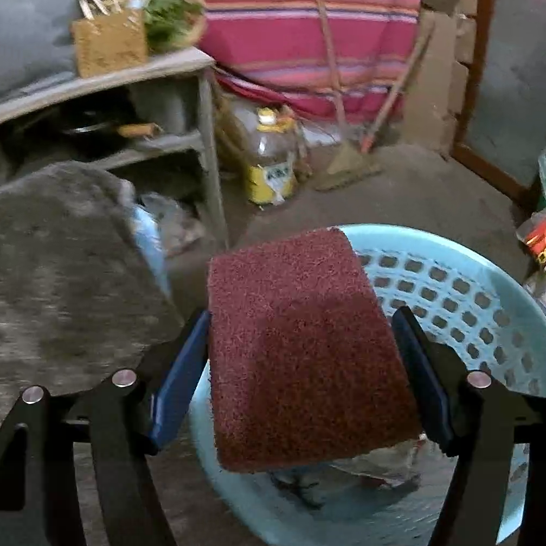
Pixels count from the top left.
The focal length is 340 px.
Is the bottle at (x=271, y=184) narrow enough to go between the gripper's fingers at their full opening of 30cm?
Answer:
yes
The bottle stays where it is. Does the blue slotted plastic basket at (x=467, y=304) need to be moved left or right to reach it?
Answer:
left
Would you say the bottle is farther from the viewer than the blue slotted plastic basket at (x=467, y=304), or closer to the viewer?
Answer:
farther
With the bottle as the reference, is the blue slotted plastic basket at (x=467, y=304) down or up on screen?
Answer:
down
